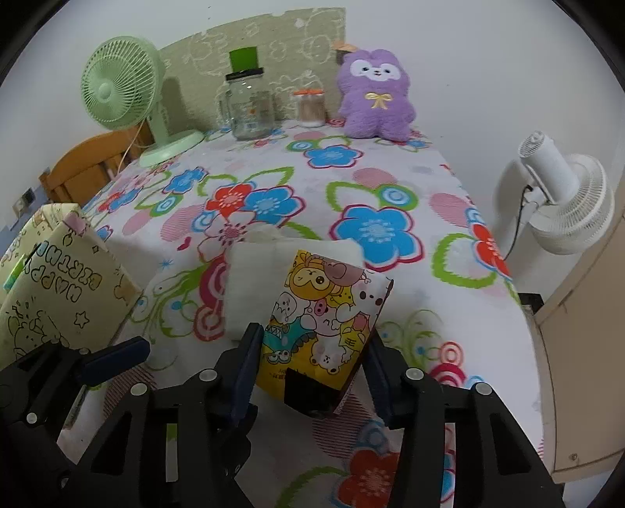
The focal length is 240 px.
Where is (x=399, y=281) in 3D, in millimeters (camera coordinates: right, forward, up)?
(63, 164, -10)

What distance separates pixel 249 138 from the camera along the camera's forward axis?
393 mm

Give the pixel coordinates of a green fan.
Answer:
(120, 81)

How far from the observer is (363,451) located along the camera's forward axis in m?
0.094

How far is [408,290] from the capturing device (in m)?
0.158

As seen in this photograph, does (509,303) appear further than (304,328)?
Yes

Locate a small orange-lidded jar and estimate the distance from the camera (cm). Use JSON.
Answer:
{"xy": [310, 109], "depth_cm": 39.6}

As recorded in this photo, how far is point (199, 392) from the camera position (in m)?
0.065

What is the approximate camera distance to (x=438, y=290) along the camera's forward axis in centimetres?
15.6

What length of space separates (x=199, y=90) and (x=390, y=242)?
0.592 m

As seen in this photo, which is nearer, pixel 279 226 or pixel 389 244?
pixel 389 244

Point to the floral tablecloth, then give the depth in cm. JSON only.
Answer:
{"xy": [390, 187], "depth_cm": 24.8}

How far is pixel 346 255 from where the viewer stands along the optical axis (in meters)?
0.155

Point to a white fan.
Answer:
(558, 199)

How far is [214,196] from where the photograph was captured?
10.31 inches

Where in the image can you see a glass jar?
[250,109]

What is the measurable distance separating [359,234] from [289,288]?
4.21 inches

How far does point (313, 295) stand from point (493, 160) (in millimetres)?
657

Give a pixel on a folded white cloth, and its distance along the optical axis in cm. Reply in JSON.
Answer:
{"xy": [257, 281], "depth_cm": 14.2}

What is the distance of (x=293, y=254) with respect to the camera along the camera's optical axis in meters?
0.150

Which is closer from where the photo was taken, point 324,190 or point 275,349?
point 275,349

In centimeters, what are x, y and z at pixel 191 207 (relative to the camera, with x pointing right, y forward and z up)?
(-13.9, 25.2, 7.0)

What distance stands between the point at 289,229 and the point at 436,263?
0.416ft
